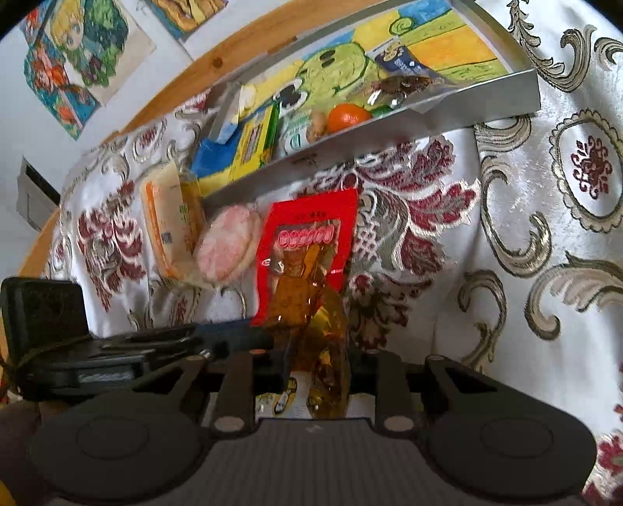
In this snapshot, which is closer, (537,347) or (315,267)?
(537,347)

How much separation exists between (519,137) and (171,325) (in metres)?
0.356

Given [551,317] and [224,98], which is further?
[224,98]

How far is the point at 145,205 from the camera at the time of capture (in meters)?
0.250

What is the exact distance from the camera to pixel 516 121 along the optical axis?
142 millimetres

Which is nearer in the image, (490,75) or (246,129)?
(490,75)

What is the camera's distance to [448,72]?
182mm

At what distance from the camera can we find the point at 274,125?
0.259 meters

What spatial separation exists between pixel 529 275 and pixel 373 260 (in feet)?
0.328

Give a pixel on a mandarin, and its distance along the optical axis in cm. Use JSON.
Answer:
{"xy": [348, 116], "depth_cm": 18.8}

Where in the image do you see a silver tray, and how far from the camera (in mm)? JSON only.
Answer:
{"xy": [428, 124], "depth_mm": 167}

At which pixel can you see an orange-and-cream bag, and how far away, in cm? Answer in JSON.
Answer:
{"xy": [167, 225], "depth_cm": 24.7}

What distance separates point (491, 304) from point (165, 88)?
1.916 feet

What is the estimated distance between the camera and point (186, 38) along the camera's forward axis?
0.369m

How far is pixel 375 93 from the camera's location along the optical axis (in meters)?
0.193

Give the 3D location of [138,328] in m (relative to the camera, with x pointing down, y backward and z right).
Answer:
(0.069, -0.290, -0.208)

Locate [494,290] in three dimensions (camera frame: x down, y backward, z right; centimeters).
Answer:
(1.1, -13.8, 9.9)

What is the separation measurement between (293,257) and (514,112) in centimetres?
18.8

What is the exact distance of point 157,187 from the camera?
0.236 m

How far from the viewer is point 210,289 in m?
0.265
